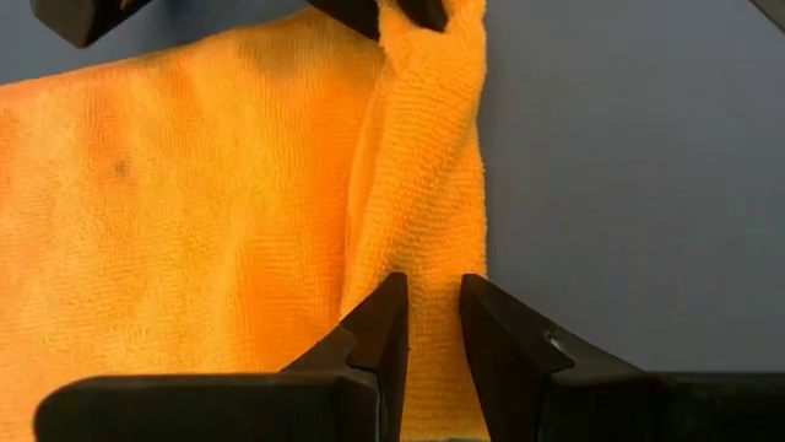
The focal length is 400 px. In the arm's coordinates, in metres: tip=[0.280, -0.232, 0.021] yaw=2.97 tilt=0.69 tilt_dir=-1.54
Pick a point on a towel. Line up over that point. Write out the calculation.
Towel: pixel (423, 221)
Going straight down, the gripper lands at: (433, 296)
Gap right in the picture ~ -0.003 m
Gap up in the picture ~ 0.021 m
Picture right, in the arm's axes = (cos(yaw), sin(yaw)) = (cos(2.97), sin(2.97)) = (-0.985, 0.171)
Picture up, in the arm's axes = (-sin(yaw), cos(yaw)) = (-0.171, -0.985)
Move = gap right * picture right + gap up * picture up = -0.003 * (-0.985, 0.171) + 0.021 * (-0.171, -0.985) = (-0.001, -0.021) m
New position = tip + move = (0.280, -0.232) + (-0.001, -0.021) = (0.279, -0.253) m
Length of the move = sqrt((-0.001)**2 + (-0.021)**2) = 0.021 m
Lined up before moving (within 0.02 m)? 0.021 >= 0.02, so no
